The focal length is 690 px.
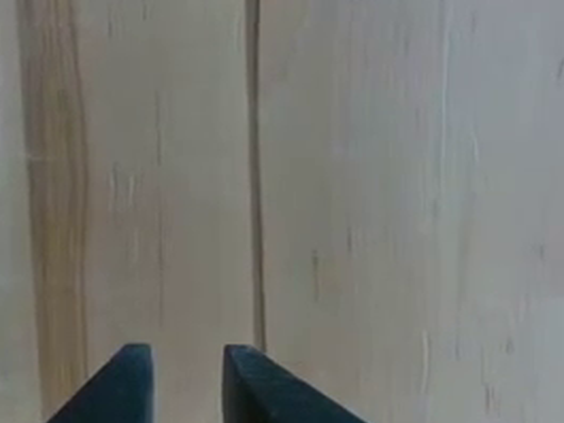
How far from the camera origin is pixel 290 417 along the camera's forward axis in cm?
8.1

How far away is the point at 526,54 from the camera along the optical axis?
155mm

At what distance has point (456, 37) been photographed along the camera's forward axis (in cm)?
15.1

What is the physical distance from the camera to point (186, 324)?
0.135 metres

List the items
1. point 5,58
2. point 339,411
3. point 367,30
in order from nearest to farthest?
point 339,411
point 5,58
point 367,30

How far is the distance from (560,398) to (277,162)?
0.265 ft

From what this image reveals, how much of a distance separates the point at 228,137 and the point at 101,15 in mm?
33

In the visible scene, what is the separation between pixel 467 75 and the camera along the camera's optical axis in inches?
5.97

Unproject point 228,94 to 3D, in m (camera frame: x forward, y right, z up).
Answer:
(0.137, -0.011, 0.022)

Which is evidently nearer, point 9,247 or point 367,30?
point 9,247

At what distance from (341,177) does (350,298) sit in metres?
0.024

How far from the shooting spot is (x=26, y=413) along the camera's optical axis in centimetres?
12.6

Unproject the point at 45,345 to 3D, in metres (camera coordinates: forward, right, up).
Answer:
(0.127, -0.045, -0.026)

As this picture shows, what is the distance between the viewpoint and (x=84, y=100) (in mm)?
128

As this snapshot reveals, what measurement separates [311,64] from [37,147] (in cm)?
5.5

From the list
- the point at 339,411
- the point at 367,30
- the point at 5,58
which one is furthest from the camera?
the point at 367,30

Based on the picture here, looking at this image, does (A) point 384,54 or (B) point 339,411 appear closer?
(B) point 339,411

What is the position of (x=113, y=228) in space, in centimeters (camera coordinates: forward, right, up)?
(13.0, -3.2, -0.3)

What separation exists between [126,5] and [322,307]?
0.070m

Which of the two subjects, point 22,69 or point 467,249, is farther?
point 467,249

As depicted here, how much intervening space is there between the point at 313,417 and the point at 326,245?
6.5 centimetres

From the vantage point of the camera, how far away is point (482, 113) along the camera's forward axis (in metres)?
0.153

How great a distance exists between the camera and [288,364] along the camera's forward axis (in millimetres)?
142
